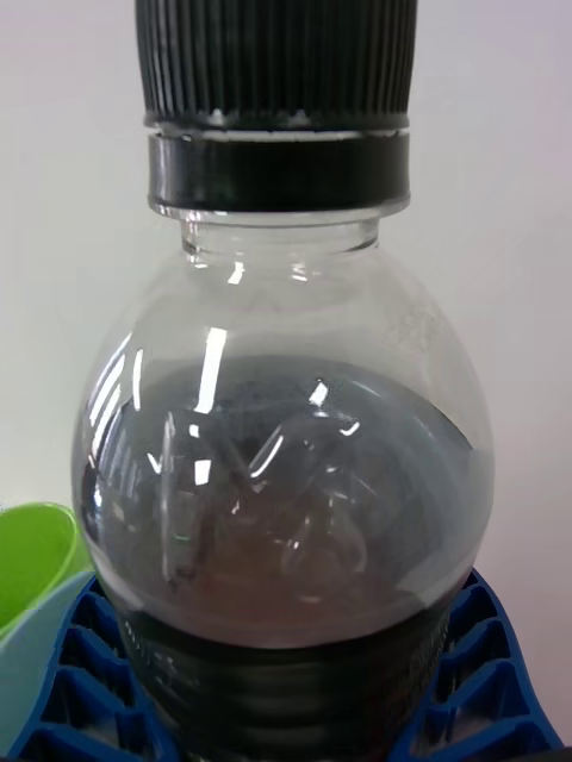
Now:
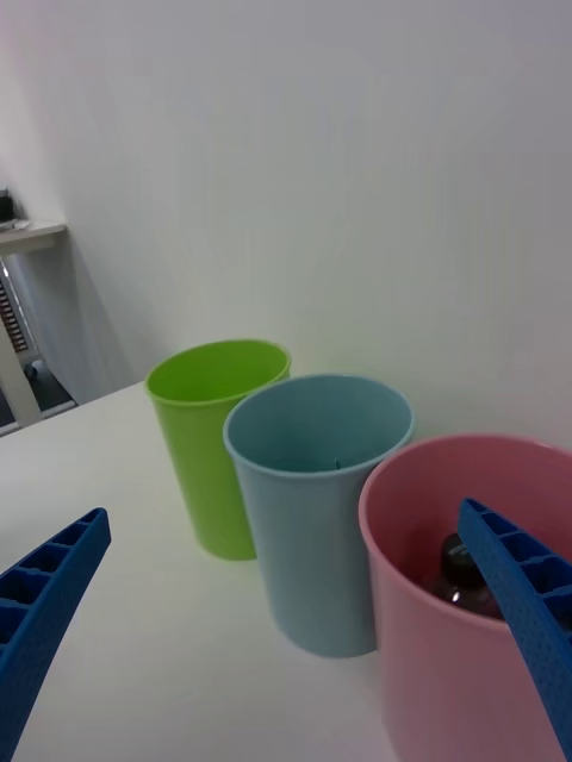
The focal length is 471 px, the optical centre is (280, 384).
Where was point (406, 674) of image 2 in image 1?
out of view
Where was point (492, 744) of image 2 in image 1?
out of view
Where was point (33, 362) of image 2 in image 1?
out of view
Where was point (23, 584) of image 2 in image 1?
on the gripper
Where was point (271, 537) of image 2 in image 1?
out of view
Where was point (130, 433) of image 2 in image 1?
out of view
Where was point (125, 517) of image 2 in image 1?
out of view
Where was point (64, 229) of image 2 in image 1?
out of view
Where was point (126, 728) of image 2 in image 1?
out of view
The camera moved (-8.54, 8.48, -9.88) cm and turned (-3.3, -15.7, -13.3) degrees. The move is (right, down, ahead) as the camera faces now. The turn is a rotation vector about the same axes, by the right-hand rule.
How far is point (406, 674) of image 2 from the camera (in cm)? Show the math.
In image 1: out of view, so can't triangulate
Depth ≈ 29.4 cm
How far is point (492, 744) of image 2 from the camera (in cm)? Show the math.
In image 1: out of view, so can't triangulate
Depth ≈ 26.7 cm
